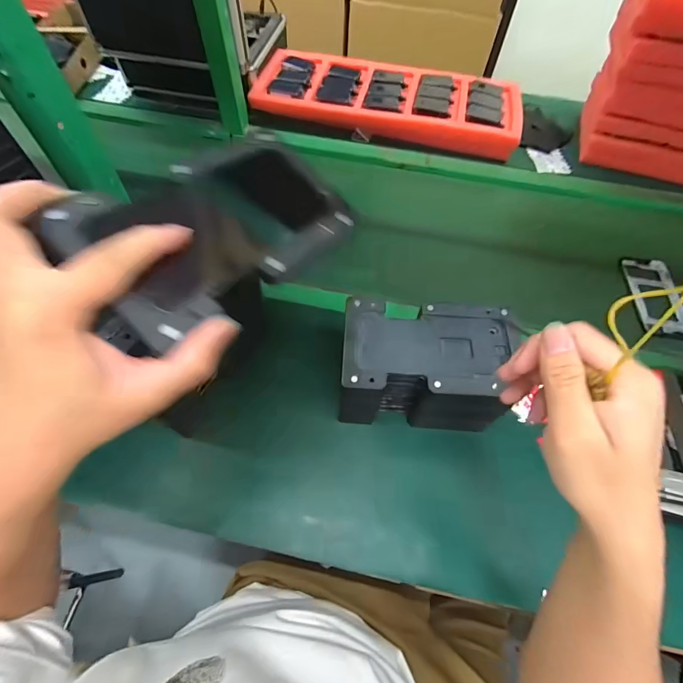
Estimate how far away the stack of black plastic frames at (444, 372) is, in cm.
42.4
